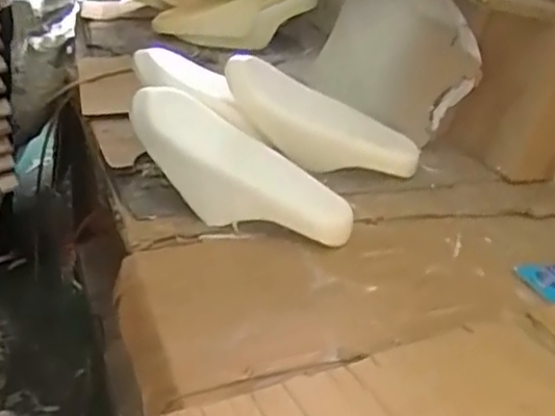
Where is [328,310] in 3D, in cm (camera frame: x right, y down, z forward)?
(8.0, 16.0, 102.8)

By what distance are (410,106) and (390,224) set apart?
0.423m

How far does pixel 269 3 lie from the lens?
2123 mm

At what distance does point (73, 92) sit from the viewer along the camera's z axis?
1657mm

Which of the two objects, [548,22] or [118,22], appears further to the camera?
[118,22]

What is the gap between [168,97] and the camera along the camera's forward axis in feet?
4.032

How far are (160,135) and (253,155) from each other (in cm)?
17.4

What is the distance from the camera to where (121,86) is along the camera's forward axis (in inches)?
64.20

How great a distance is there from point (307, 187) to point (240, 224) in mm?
144

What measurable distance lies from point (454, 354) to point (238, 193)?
1.727 feet

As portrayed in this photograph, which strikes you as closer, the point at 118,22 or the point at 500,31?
the point at 500,31

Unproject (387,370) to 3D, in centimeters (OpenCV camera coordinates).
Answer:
(14.6, 21.5, 86.5)

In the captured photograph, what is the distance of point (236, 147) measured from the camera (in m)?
1.248

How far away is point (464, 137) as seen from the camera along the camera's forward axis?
1.591 meters

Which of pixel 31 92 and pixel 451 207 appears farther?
pixel 31 92

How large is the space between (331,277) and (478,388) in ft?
1.138

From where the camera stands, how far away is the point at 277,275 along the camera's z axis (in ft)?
3.600

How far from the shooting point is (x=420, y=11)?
1.649 metres

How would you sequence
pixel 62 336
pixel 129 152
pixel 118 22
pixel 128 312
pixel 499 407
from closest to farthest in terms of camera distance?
pixel 499 407, pixel 128 312, pixel 129 152, pixel 62 336, pixel 118 22

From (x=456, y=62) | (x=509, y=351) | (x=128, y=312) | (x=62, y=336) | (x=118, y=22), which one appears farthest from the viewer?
(x=118, y=22)

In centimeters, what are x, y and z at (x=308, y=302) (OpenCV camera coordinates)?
(4.9, 14.9, 104.1)

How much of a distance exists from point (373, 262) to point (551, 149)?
2.145 feet

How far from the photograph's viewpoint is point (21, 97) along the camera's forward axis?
2.364 metres
